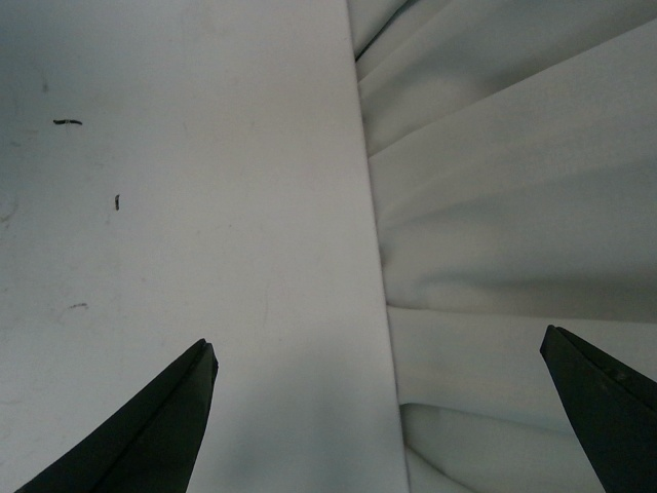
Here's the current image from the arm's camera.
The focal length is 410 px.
<question>please estimate depth for pixel column 164, row 218</question>
<answer>269 mm.</answer>
<question>Pick the nearer of pixel column 452, row 17 and pixel column 158, row 349.</question>
<answer>Pixel column 158, row 349.</answer>
<question>Depth to pixel column 512, row 195, please.</question>
<answer>255 mm.</answer>
<question>Pixel column 216, row 147 — depth?</question>
<answer>301 mm.</answer>
<question>Pixel column 388, row 235 is less than 160 mm from camera, true?</question>
<answer>No.</answer>
<question>Tell me the distance between pixel column 265, row 16 and pixel column 512, row 195.</question>
<answer>258 mm.</answer>
